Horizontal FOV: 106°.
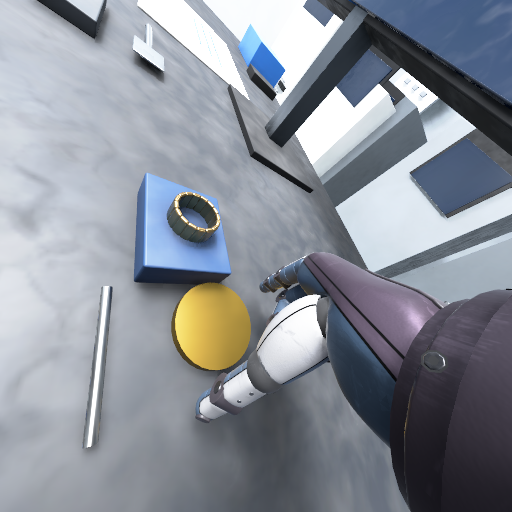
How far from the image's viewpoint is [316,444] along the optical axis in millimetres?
174

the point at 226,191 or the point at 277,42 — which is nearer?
the point at 226,191

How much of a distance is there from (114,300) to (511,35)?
45.5 cm

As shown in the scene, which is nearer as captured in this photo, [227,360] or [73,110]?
[227,360]

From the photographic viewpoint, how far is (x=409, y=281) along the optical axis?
1365mm

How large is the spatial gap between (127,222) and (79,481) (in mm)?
151

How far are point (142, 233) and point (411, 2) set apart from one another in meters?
0.49

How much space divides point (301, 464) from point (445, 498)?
0.19 metres

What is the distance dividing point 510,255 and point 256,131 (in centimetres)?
154.2

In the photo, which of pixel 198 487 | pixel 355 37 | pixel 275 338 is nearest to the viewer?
pixel 275 338

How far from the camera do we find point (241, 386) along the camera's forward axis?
0.09 metres

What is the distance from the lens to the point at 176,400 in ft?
0.41

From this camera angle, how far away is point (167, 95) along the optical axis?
0.30 meters

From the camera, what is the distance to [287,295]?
0.14 m

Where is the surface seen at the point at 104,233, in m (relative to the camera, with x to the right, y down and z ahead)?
(-0.114, -0.017, 0.145)

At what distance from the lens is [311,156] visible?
6.135 feet

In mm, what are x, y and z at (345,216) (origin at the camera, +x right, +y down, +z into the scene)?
(822, -363, 1778)

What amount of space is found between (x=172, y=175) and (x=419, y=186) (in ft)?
5.87

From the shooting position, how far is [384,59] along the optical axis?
1483mm

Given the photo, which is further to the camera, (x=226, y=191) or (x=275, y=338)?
(x=226, y=191)

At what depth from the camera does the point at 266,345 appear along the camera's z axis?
0.08 metres

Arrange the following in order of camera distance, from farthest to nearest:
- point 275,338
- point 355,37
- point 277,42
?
point 277,42 → point 355,37 → point 275,338

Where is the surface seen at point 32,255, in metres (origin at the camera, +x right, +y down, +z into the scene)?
(-0.131, 0.000, 0.114)
